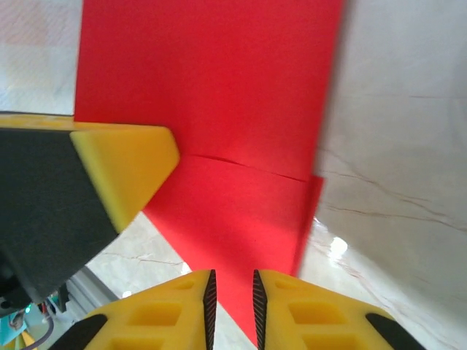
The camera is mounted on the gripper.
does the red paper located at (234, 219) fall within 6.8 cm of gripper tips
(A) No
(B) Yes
(B)
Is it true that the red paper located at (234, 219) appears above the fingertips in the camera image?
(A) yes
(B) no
(A)
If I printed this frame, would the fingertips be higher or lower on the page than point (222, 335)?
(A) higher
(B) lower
(A)
